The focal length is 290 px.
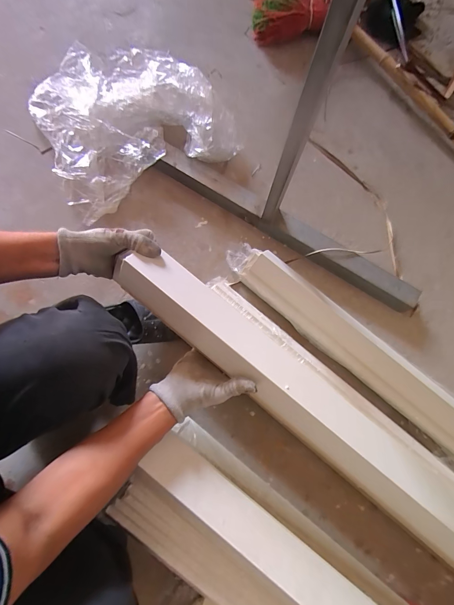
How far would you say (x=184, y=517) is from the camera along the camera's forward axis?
0.43 meters

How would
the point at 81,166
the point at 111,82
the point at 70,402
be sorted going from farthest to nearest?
the point at 111,82
the point at 81,166
the point at 70,402

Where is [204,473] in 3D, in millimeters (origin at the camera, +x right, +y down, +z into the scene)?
(-33, 242, 412)

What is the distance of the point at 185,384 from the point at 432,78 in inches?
41.58

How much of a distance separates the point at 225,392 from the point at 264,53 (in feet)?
3.19

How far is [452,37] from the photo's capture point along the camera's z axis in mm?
840

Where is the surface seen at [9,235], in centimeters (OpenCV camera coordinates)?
(-27.5, -8.5, 36.8)

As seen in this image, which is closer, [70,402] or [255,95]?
[70,402]

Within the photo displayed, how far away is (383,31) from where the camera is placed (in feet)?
2.75

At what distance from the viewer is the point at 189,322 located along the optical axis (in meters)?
0.39

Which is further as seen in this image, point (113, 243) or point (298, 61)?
point (298, 61)

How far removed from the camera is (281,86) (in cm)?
83.6

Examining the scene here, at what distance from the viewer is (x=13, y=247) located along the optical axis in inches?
14.43

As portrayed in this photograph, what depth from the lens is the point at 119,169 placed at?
28.19 inches

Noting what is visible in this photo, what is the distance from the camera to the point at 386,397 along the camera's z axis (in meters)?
0.62

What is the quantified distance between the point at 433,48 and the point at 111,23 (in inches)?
36.76

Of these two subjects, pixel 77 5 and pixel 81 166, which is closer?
pixel 81 166

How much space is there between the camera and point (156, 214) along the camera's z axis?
0.75 m

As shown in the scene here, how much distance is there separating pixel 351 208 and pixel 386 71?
39.4 centimetres

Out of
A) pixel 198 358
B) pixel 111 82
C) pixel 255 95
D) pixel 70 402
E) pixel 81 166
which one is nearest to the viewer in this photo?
pixel 70 402

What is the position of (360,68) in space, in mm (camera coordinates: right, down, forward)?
(384, -672, 834)

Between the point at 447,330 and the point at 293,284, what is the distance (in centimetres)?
41.0

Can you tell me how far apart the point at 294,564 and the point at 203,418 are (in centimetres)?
29.8
